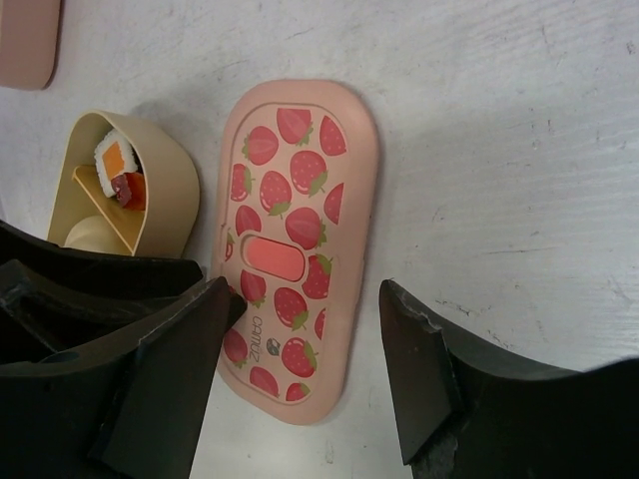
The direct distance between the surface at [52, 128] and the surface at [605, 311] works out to 442 mm.
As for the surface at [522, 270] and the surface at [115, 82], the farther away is the surface at [115, 82].
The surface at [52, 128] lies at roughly 364 mm from the camera.
